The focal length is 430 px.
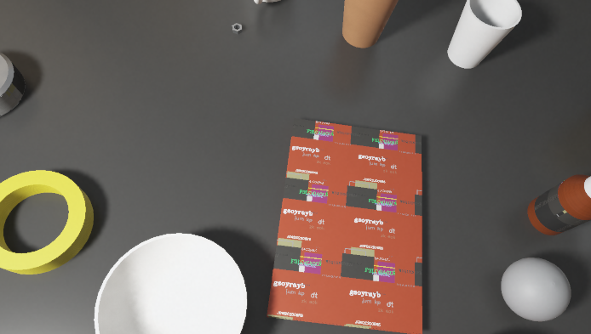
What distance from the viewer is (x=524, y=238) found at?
0.510m

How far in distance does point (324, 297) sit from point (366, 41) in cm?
35.4

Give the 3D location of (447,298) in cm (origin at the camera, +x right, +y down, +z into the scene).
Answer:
(17.1, 14.8, 47.4)

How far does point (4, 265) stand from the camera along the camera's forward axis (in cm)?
43.8

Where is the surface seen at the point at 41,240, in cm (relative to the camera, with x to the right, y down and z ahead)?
(-27.5, 8.0, 47.5)

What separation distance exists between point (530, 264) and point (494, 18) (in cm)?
33.8

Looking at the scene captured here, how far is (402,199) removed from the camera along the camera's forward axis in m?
0.507

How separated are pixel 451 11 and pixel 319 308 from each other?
0.489 meters

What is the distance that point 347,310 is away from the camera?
45.0cm

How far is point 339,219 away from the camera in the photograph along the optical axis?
492 millimetres

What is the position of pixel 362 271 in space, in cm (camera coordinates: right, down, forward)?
(7.4, 11.5, 46.8)

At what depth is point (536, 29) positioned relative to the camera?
0.654 m

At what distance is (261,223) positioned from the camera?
0.498m

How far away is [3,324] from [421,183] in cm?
47.2

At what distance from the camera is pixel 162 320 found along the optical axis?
44.4 centimetres

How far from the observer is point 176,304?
0.451 m

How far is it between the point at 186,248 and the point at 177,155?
0.127 m
